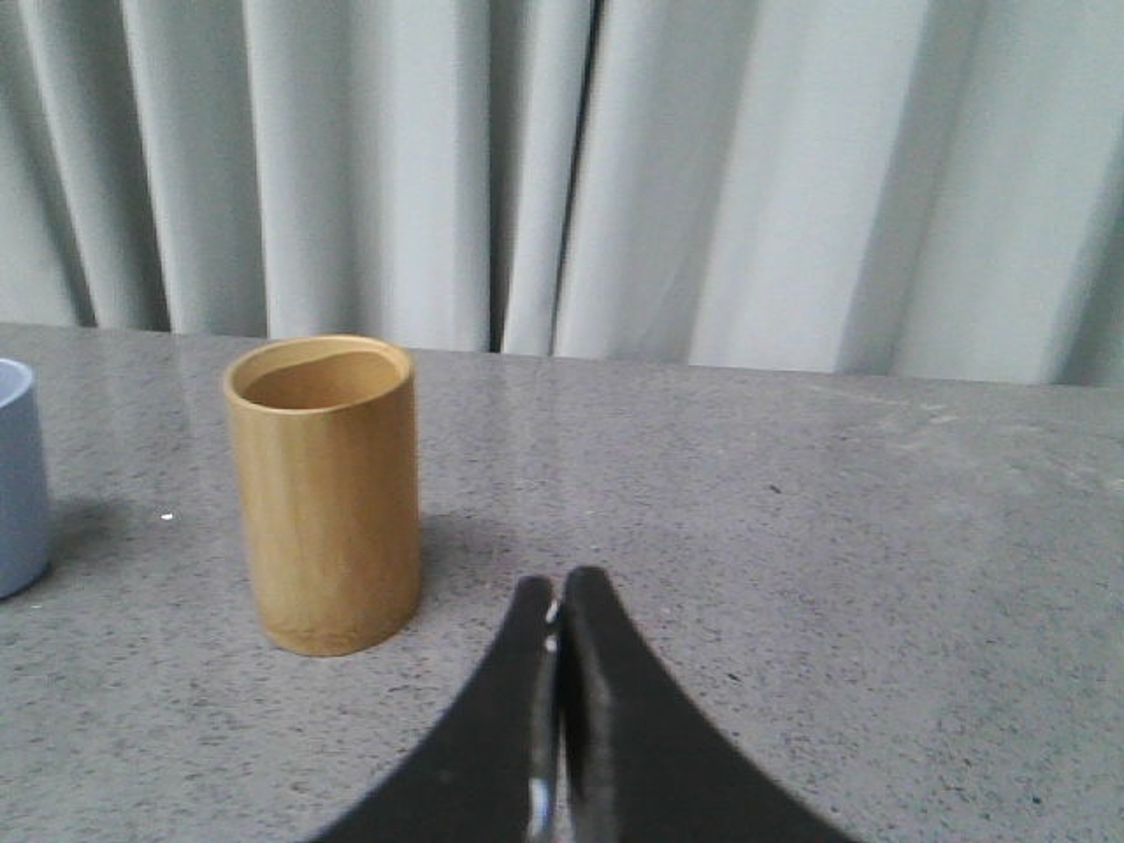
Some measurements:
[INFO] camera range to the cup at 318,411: 34.2 cm
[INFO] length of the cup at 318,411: 14.7 cm
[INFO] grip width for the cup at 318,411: 7.4 cm
